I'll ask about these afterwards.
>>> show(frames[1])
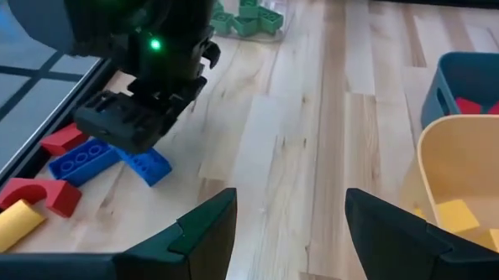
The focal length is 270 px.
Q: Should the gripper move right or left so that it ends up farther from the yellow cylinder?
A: Right.
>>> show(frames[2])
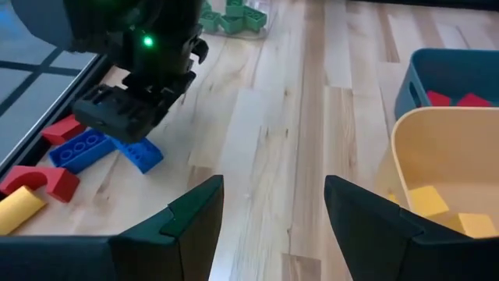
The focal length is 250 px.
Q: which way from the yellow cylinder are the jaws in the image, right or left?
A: Right.
